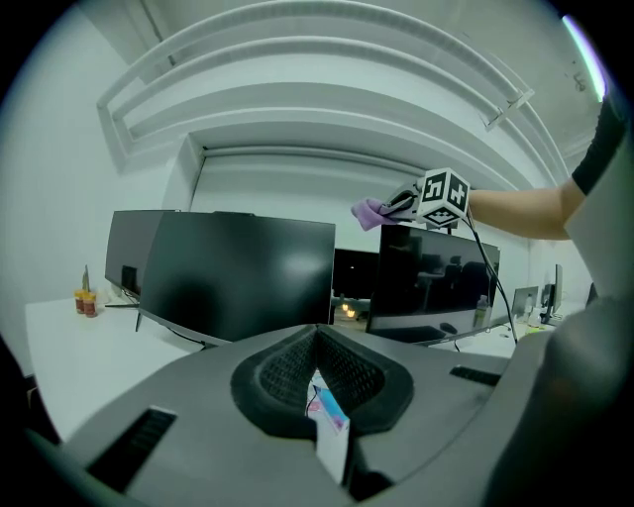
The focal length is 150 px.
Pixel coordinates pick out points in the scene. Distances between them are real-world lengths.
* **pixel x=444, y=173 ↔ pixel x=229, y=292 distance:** 0.506 m.
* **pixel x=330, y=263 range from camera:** 0.359 m.
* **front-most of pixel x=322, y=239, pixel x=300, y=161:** Pixel x=322, y=239.
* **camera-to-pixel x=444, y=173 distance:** 0.193 m.
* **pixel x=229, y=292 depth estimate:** 0.326 m.
